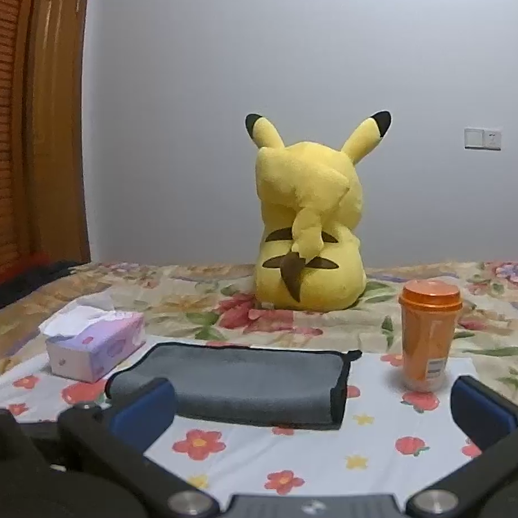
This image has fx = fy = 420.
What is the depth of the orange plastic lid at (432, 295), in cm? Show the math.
Actual size ≈ 7.5 cm
Edges: (400, 295), (460, 295)
Apparent size = 460 - 400 = 60 px
Depth = focal length × actual size / apparent size = 420 × 7.5 / 60 = 52.5 cm
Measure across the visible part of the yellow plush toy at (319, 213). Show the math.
Actual size ≈ 35.6 cm
Edges: (318, 144), (321, 311)
Apparent size = √((321 - 318)² + (311 - 144)²) = 167 px
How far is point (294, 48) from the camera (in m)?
1.668
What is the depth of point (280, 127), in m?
1.774
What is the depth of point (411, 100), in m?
1.677
